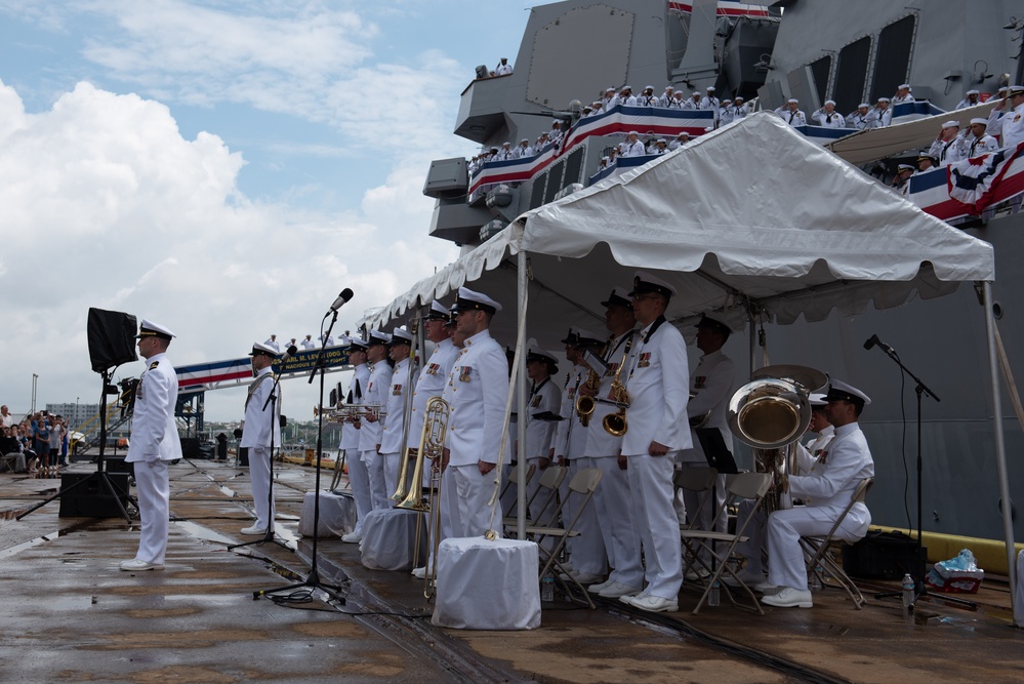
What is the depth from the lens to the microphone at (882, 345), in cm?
773.6
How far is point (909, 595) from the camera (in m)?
6.609
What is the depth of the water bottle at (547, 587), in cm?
659.8
